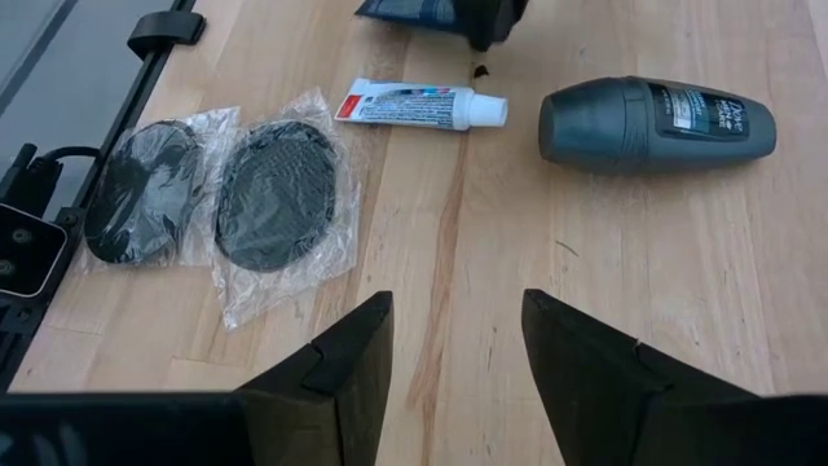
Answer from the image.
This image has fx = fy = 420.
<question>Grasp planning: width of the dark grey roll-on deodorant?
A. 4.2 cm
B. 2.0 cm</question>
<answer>A. 4.2 cm</answer>
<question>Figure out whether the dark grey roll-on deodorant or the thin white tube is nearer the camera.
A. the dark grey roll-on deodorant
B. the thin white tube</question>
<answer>A. the dark grey roll-on deodorant</answer>
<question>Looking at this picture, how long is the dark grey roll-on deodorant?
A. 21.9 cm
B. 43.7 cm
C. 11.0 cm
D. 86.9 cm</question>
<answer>C. 11.0 cm</answer>
